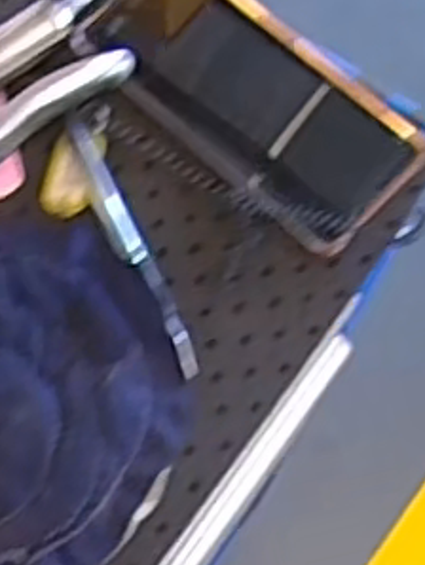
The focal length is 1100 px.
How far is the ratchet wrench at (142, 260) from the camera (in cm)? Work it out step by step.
Opposite edges: (68, 117), (193, 379)
True span across the view ≈ 13.5 cm
Span in the image = √((193 - 68)² + (379 - 117)²) = 290 px
Depth = focal length · true span / span in the image = 1100 · 13.5 / 290 = 51.2 cm
